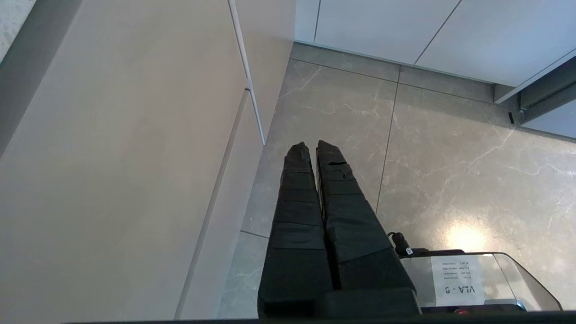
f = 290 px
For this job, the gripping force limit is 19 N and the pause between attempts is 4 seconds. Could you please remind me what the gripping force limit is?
It is 19 N.
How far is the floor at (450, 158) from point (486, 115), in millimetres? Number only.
200
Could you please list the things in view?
I can see a tiled floor, pale cabinet panels, two black gripper fingers, and a device with a white label and a black connector.
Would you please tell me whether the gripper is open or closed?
It is nearly fully closed.
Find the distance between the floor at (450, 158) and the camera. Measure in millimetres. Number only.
925
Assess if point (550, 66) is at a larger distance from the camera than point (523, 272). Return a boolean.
true
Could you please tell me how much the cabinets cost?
Sorry, the photo can't tell me that.
